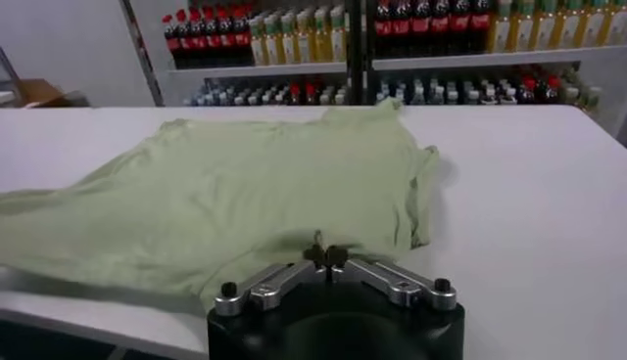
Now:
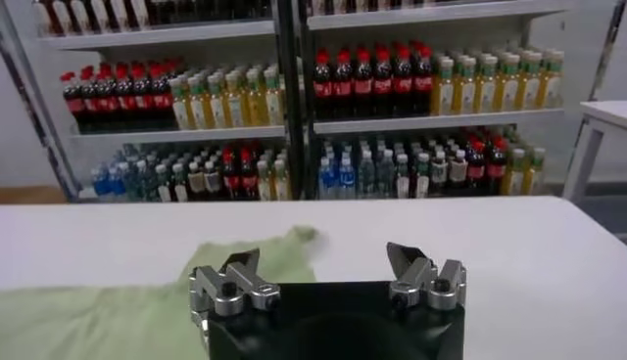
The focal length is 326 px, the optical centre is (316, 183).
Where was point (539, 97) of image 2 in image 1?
[601, 33]
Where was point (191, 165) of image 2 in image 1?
[263, 98]
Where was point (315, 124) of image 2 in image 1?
[374, 61]
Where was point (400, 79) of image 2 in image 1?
[457, 17]
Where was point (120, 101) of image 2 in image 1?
[208, 39]
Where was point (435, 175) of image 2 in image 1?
hidden
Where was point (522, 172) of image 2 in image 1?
hidden
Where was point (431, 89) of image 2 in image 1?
[487, 27]
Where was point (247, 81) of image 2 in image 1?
[315, 21]
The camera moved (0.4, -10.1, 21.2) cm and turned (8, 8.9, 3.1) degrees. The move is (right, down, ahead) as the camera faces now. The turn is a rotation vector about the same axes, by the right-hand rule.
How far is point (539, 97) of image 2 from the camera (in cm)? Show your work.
In image 1: (601, 33)
Lens distortion: small
With the camera's turn undone = (601, 33) rotated by (-8, -8.9, -3.1) degrees = (505, 86)
Disparity in x = 505 − 539 = -34 px
Pixels from centre = 505 − 316 = 189 px
Depth = (focal length × move right − pixels from centre × move ahead) ÷ disparity = (326 × 0.4 − 189 × 21.2) ÷ (-34) = (130.4 − 4006.8) ÷ (-34) = -3876.4 ÷ (-34) = 114.0 cm
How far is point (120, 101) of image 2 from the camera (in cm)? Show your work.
In image 1: (208, 39)
Lens distortion: small
With the camera's turn undone = (208, 39) rotated by (-8, -8.9, -3.1) degrees = (149, 90)
Disparity in x = 149 − 120 = 29 px
Pixels from centre = 149 − 316 = -167 px
Depth = (focal length × move right − pixels from centre × move ahead) ÷ disparity = (326 × 0.4 − (-167) × 21.2) ÷ 29 = (130.4 − (-3540.4)) ÷ 29 = 3670.8 ÷ 29 = 126.6 cm
